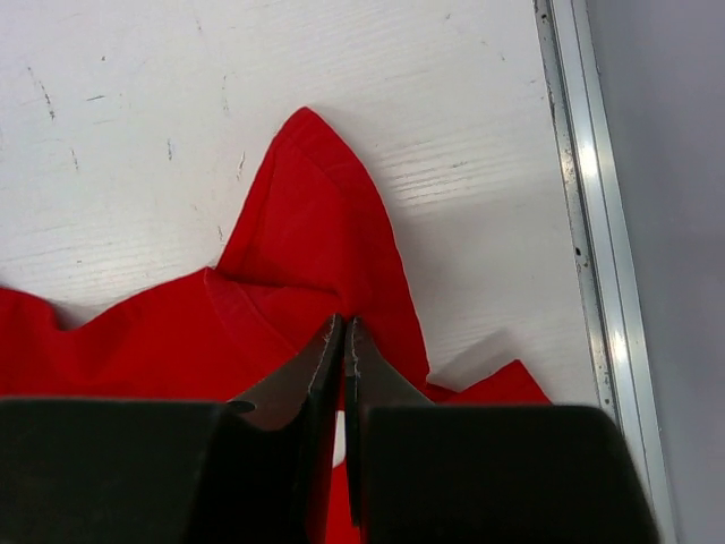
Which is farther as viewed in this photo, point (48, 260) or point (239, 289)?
point (48, 260)

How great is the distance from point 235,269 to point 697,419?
0.25 m

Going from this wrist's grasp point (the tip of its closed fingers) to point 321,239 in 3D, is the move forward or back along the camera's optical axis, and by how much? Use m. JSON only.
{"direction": "forward", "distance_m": 0.060}

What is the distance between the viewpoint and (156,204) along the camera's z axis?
26.0 centimetres

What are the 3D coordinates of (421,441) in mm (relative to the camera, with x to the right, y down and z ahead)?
(4, 12, 32)

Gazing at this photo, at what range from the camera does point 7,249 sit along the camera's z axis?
280mm

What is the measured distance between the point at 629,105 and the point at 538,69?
0.151 feet

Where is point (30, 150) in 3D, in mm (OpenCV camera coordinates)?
(-203, -78, 267)

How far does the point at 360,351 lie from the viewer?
10.8 centimetres

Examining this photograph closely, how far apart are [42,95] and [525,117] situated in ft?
0.91

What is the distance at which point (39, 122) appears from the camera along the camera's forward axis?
0.26 metres

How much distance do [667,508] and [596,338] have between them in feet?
0.34

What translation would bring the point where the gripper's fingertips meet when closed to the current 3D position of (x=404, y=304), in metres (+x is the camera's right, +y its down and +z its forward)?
(0.026, -0.005, 0.060)

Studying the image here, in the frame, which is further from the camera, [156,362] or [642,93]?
[156,362]

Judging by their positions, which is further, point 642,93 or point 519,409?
point 642,93

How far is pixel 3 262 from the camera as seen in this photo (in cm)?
28.1

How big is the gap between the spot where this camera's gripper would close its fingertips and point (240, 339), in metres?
0.10

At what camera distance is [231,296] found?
0.23 meters

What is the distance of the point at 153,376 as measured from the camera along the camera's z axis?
25.7 centimetres

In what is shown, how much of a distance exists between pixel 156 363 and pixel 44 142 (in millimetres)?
151

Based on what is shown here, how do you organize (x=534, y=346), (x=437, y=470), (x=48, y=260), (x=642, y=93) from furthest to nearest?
(x=48, y=260) → (x=534, y=346) → (x=642, y=93) → (x=437, y=470)

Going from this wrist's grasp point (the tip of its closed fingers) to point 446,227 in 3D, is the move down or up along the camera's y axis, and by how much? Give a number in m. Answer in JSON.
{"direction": "up", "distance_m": 0.044}

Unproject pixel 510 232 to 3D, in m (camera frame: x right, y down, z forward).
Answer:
(0.076, -0.024, 0.229)

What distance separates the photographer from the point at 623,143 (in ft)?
0.71

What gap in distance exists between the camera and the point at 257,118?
9.58 inches

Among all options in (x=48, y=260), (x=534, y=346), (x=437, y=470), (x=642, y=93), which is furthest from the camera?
(x=48, y=260)

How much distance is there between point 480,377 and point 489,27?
0.18 metres
